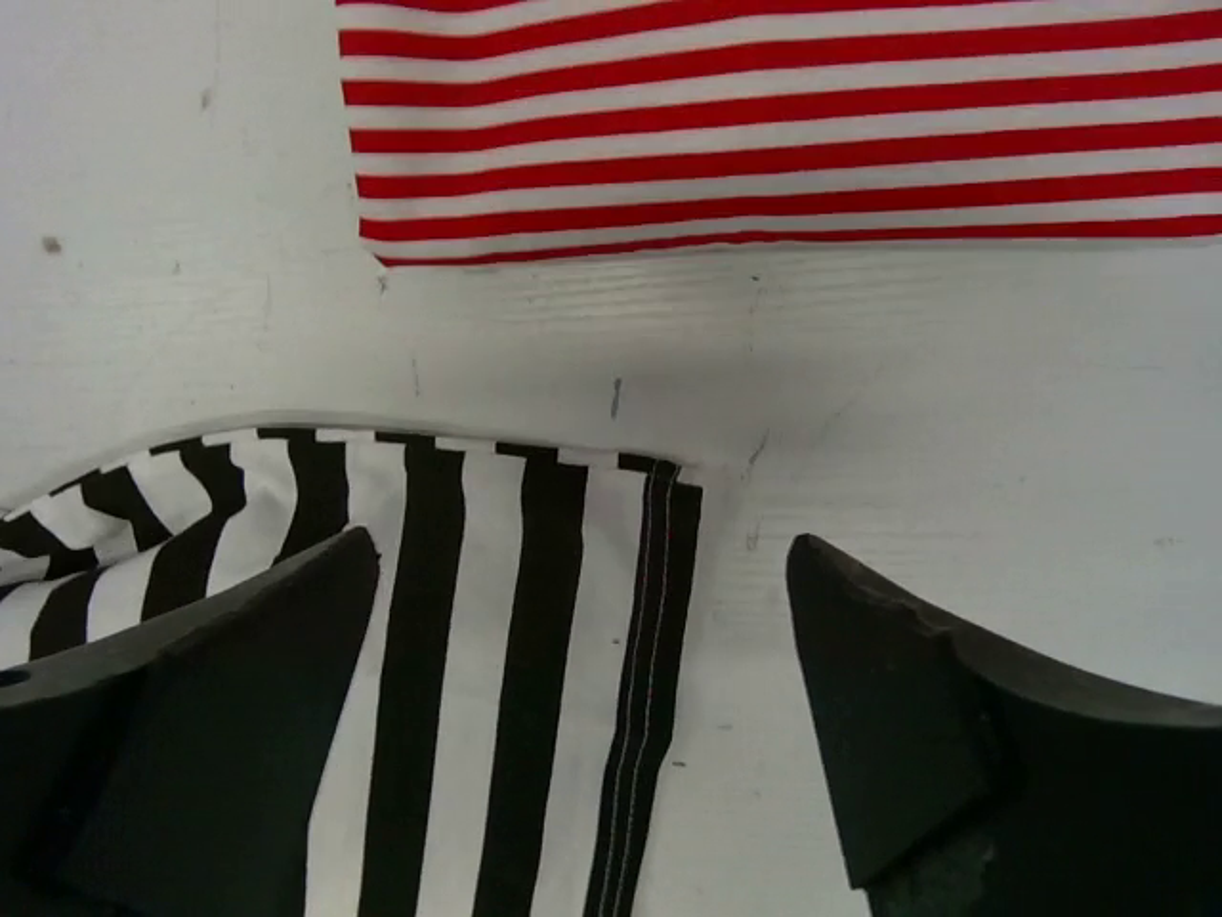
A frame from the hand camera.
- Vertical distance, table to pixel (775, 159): 4.0 centimeters
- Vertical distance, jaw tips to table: 8.5 centimeters
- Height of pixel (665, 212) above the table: 3.9 centimeters
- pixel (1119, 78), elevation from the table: 3.7 centimeters
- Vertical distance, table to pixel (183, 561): 2.3 centimeters
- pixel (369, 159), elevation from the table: 5.1 centimeters
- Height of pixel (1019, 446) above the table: 0.0 centimeters
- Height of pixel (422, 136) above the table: 5.0 centimeters
